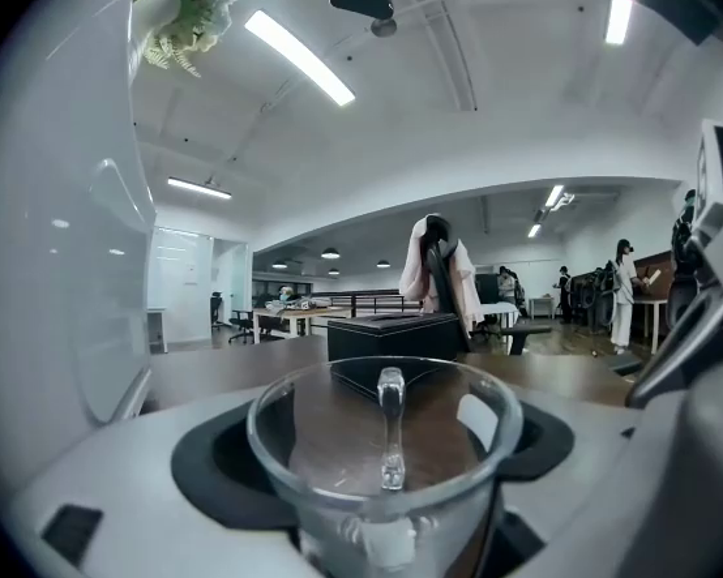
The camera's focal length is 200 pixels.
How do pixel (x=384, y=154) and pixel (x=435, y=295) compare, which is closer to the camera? Pixel (x=435, y=295)
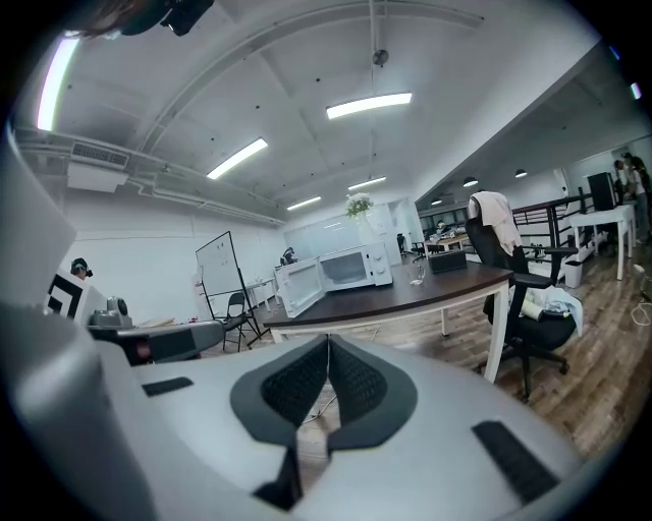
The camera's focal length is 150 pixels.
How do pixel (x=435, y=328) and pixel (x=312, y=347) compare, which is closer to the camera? Pixel (x=312, y=347)
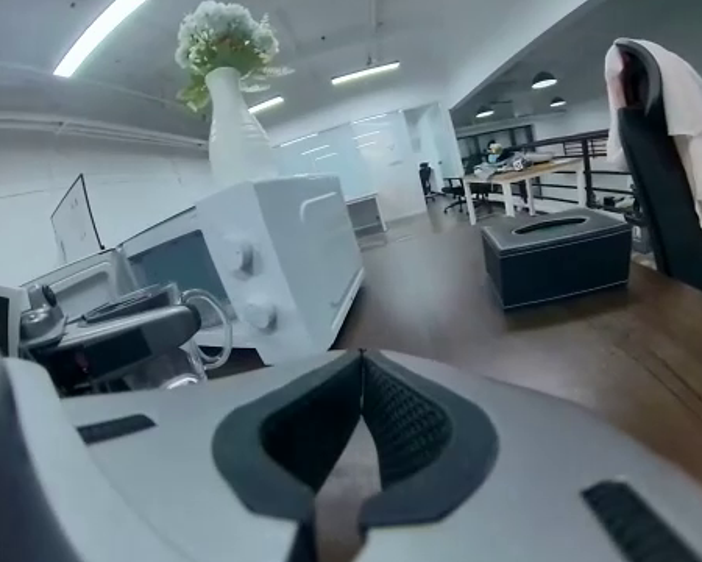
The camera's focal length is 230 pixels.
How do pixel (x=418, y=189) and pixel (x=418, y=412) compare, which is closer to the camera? Pixel (x=418, y=412)
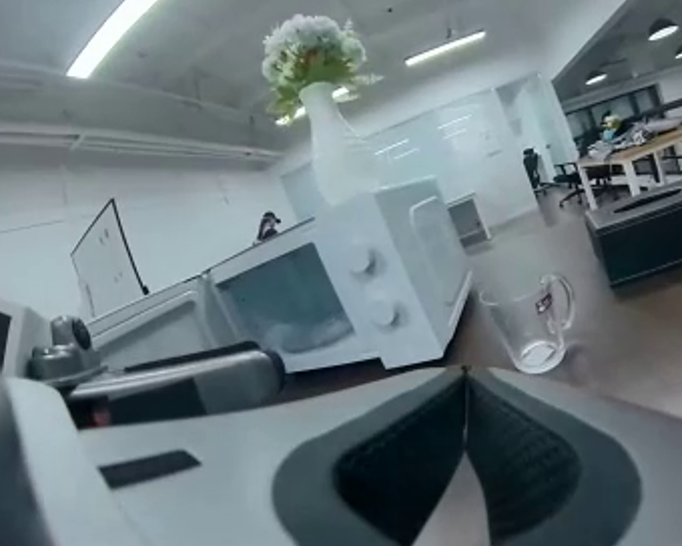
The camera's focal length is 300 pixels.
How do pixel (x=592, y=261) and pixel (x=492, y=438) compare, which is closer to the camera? Pixel (x=492, y=438)
